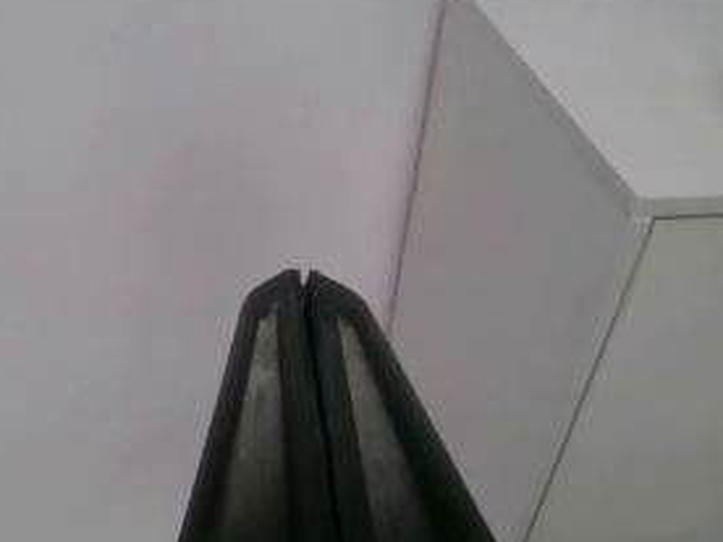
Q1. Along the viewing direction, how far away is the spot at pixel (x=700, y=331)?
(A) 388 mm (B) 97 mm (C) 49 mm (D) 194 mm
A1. (A) 388 mm

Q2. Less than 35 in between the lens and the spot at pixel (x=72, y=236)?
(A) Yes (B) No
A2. (A) Yes

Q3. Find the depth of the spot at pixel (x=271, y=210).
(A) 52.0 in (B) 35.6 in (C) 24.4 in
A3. (C) 24.4 in

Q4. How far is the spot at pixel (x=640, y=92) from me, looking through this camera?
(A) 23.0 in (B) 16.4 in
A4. (B) 16.4 in

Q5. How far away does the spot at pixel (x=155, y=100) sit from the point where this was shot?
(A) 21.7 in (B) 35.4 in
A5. (A) 21.7 in

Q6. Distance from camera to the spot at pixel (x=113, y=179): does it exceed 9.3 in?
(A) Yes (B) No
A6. (A) Yes

